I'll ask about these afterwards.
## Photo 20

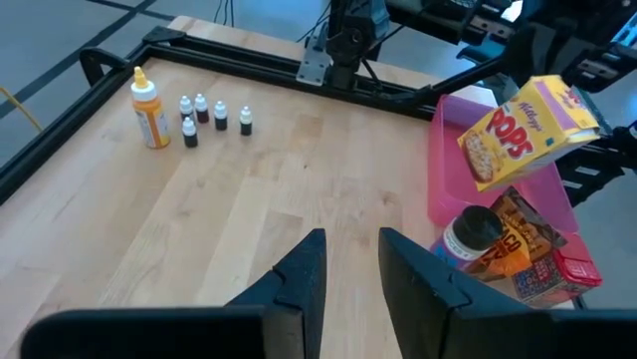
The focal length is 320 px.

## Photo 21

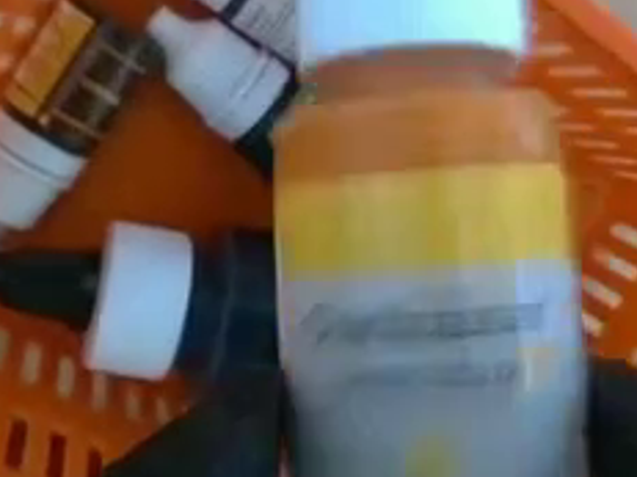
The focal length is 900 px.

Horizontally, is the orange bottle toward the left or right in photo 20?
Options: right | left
left
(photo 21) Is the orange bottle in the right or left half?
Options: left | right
right
